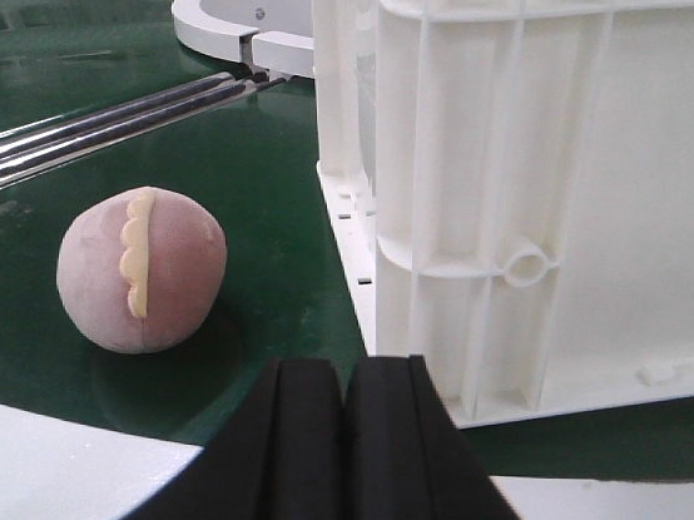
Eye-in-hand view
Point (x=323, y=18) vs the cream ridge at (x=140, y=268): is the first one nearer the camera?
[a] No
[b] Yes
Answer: a
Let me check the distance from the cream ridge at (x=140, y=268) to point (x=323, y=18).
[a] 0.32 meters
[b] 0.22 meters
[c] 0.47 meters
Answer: b
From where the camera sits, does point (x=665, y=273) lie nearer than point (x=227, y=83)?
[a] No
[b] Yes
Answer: b
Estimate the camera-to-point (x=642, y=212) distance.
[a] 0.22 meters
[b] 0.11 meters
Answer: a
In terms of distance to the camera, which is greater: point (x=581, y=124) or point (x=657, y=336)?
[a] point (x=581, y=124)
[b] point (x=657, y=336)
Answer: b
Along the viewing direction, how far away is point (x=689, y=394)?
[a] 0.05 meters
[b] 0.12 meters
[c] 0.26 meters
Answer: c
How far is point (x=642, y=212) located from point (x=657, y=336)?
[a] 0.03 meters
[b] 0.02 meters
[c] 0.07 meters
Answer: c
